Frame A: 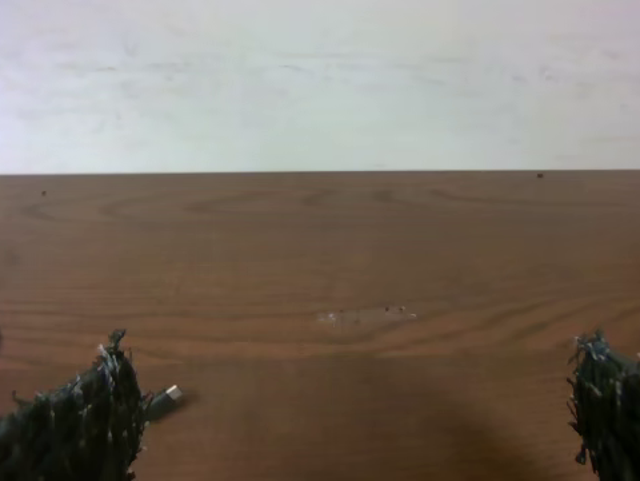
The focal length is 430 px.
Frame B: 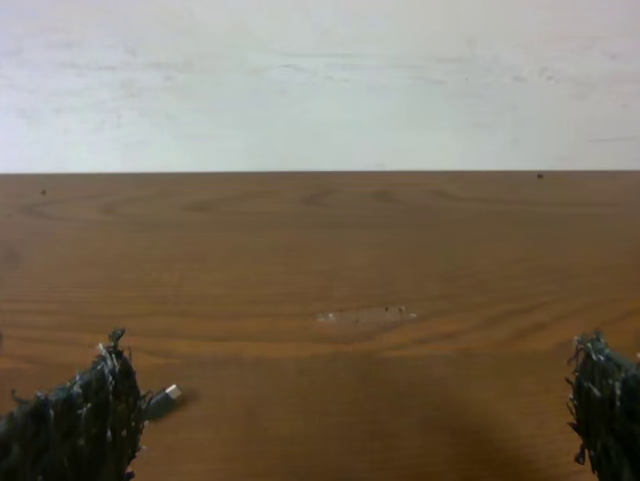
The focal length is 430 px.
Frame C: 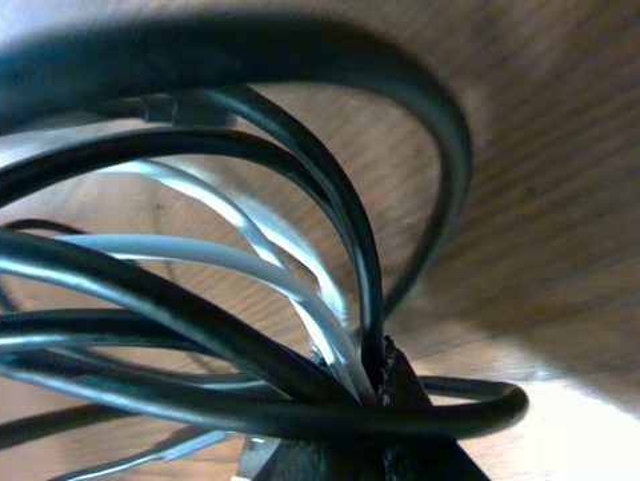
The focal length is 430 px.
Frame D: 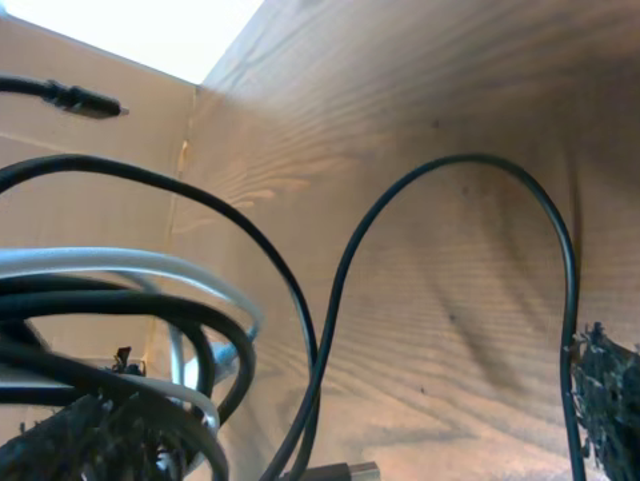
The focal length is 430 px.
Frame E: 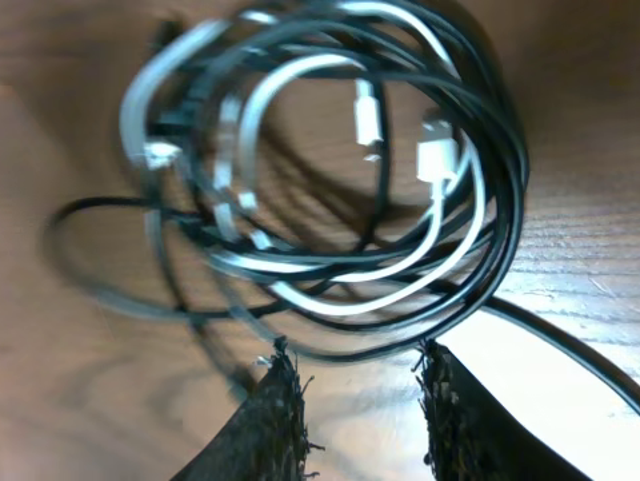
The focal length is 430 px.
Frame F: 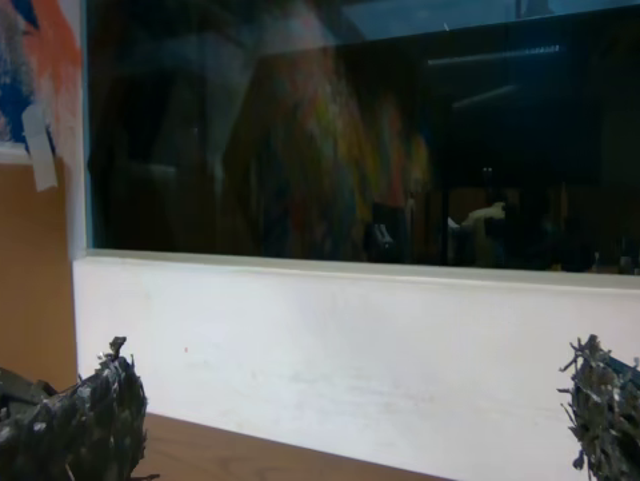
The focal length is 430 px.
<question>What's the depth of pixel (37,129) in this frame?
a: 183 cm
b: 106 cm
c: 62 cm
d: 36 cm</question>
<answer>b</answer>
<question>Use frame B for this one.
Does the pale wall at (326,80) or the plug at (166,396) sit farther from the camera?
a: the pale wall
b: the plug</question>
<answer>a</answer>
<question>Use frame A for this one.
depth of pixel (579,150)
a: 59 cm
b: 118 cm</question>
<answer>a</answer>
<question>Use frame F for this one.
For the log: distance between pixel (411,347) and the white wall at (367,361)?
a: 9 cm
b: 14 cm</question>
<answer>a</answer>
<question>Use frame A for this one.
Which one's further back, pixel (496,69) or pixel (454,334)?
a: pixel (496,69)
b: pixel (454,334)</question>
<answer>a</answer>
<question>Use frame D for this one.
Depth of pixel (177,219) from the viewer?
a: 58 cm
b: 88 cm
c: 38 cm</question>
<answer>b</answer>
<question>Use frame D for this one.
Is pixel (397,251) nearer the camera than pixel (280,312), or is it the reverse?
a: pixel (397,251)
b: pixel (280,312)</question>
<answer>a</answer>
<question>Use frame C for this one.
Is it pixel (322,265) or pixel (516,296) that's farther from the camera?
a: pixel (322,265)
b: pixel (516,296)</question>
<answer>a</answer>
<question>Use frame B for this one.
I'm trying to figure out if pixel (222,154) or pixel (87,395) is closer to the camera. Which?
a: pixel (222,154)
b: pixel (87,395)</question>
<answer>b</answer>
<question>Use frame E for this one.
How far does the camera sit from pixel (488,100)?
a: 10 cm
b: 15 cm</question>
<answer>b</answer>
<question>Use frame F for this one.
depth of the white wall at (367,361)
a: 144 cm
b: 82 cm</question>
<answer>b</answer>
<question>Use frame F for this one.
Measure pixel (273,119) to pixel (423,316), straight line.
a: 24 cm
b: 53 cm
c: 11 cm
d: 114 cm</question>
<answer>b</answer>
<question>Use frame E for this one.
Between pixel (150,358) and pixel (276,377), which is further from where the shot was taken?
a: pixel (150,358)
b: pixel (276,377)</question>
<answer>a</answer>
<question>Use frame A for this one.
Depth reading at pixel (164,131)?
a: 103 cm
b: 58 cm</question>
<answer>b</answer>
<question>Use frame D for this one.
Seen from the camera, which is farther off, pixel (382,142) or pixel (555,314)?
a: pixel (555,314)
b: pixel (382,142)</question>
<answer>b</answer>
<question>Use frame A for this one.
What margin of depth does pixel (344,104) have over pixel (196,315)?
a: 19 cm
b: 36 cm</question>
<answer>a</answer>
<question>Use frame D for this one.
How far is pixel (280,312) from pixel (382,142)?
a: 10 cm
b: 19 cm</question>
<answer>b</answer>
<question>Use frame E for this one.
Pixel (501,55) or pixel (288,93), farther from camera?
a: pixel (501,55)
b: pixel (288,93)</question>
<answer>b</answer>
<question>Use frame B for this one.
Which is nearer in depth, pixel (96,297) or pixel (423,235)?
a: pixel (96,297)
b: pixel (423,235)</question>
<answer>a</answer>
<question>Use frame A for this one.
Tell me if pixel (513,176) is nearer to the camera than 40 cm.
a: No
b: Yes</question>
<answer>a</answer>
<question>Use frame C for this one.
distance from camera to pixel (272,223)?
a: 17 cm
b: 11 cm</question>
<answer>a</answer>
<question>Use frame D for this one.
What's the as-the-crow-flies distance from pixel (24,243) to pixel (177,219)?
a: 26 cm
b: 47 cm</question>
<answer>a</answer>
